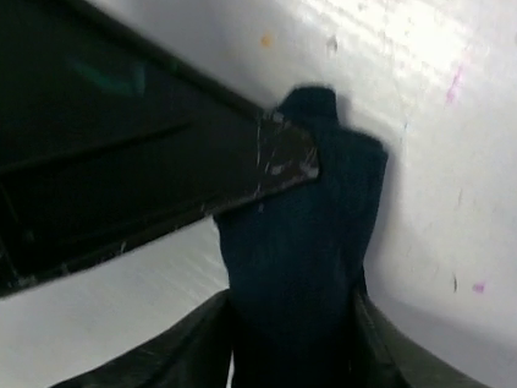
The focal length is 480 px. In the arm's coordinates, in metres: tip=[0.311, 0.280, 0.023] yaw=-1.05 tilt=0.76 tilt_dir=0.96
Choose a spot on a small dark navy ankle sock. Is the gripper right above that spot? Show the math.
Small dark navy ankle sock: at (292, 246)
Where the gripper would land: (289, 304)
Gap right in the image ≈ 0.007 m
Gap up in the image ≈ 0.021 m
Image right, in the arm's axes = (cos(yaw), sin(yaw)) = (cos(-1.05), sin(-1.05)) = (0.498, -0.867)
Image up, in the arm's axes = (-sin(yaw), cos(yaw)) = (0.867, 0.498)
Move = gap right * image right + gap up * image up = 0.007 * (0.498, -0.867) + 0.021 * (0.867, 0.498) = (0.022, 0.004) m
Target = tip + move = (0.311, 0.280) + (0.022, 0.004) = (0.333, 0.284) m
Length of the move = sqrt(0.022^2 + 0.004^2) = 0.022 m
Lined up (within 0.02 m)? 0.022 >= 0.02, so no
